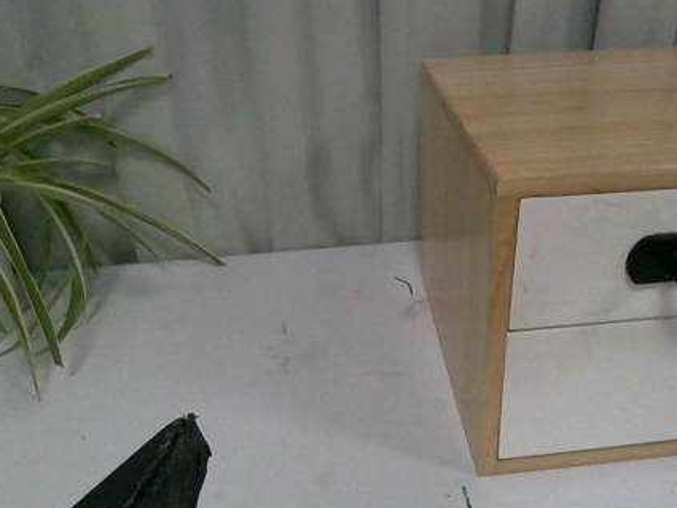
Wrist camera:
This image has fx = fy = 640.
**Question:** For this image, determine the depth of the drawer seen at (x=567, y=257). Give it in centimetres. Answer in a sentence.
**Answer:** From where the picture was taken, the drawer seen at (x=567, y=257) is about 31.8 centimetres away.

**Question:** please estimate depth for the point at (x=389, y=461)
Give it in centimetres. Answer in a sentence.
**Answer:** Along the camera's viewing axis, the point at (x=389, y=461) is 41.9 centimetres out.

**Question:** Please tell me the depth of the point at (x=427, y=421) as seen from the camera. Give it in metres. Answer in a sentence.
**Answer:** From the lens, the point at (x=427, y=421) is about 0.450 metres away.

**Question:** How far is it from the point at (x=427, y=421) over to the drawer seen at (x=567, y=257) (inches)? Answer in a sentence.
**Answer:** Measured point to point, the point at (x=427, y=421) and the drawer seen at (x=567, y=257) are 7.3 inches apart.

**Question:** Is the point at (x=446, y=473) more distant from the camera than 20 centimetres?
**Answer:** yes

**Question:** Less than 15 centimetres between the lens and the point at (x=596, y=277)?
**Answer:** no

